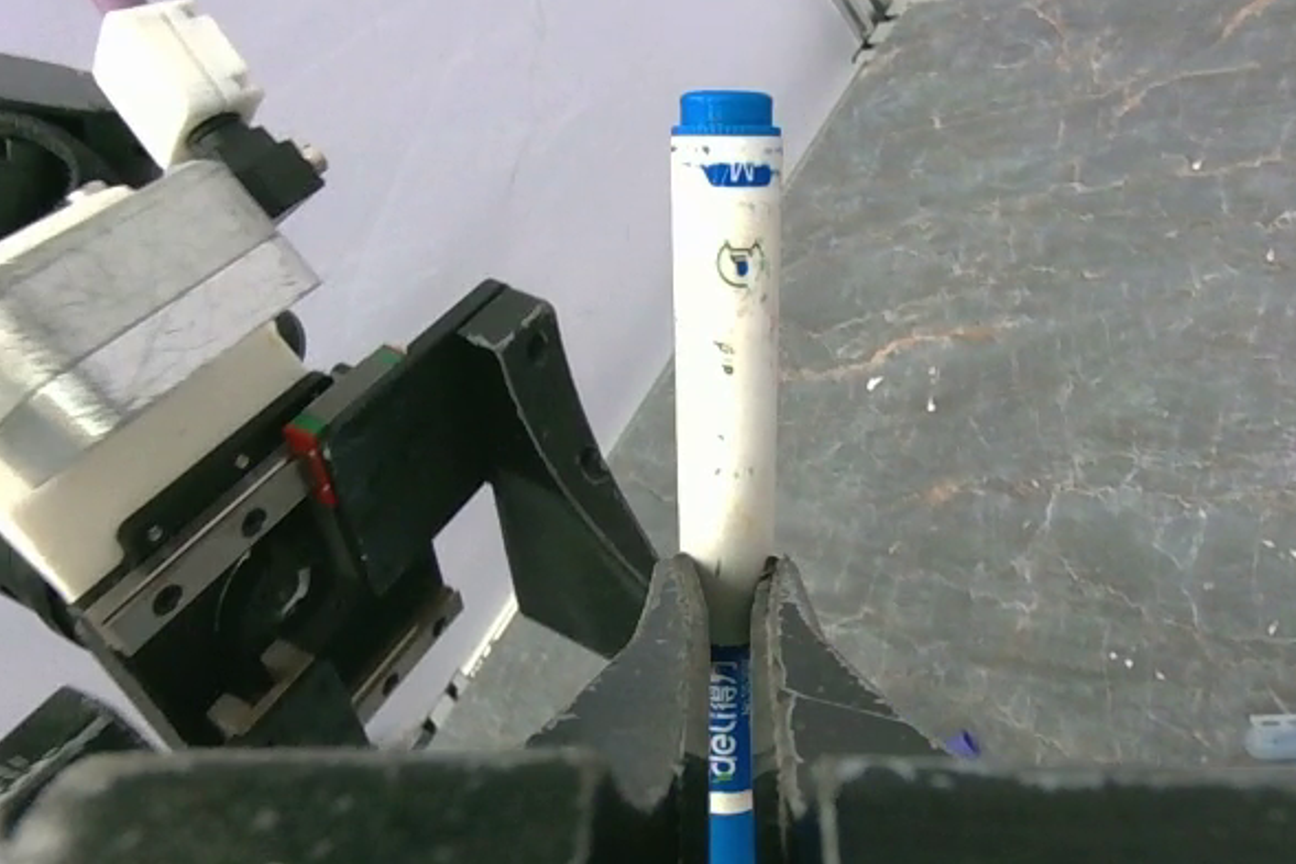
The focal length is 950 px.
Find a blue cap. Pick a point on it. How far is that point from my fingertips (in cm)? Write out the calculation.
Where the fingertips would meet: pixel (737, 578), depth ≈ 15.0 cm
Blue cap: pixel (716, 111), depth ≈ 12.6 cm
Ahead = object depth - fingertip depth = 12.6 - 15.0 = -2.4 cm
Right of the fingertips ≈ -0.3 cm
Down from the fingertips ≈ -6.5 cm
Distance = √(ahead² + right² + down²) = √((-2.4)² + (-0.3)² + (-6.5)²) = 6.9 cm
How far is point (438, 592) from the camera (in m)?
0.258
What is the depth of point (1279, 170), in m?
0.465
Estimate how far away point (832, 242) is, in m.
0.649
